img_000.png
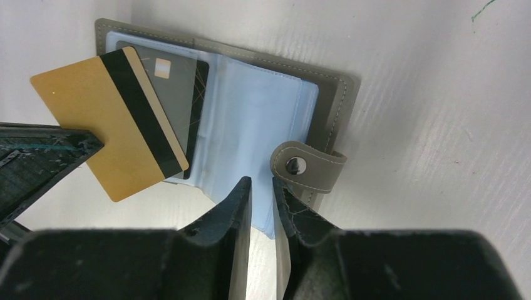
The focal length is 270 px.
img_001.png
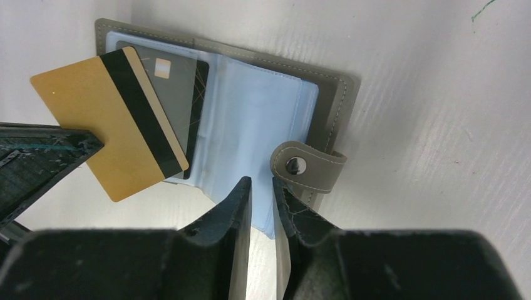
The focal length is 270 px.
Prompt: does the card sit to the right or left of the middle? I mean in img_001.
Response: Left.

